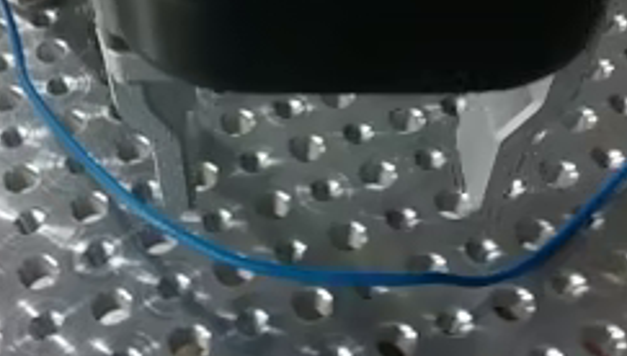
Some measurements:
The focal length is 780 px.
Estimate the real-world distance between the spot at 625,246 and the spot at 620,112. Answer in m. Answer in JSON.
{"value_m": 0.046}
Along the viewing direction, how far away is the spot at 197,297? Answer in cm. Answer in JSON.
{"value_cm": 17.7}
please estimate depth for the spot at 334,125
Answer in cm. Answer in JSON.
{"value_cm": 20.7}
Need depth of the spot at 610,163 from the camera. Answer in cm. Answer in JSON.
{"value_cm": 20.3}
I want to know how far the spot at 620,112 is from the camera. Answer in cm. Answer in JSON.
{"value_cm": 21.8}
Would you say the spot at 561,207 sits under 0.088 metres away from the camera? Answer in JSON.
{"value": false}
